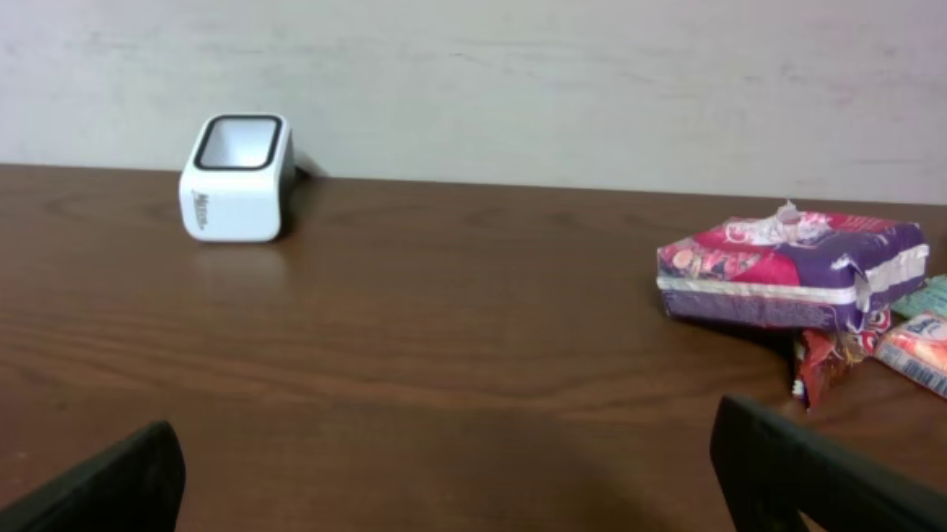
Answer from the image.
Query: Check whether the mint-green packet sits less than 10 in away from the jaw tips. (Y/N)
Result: N
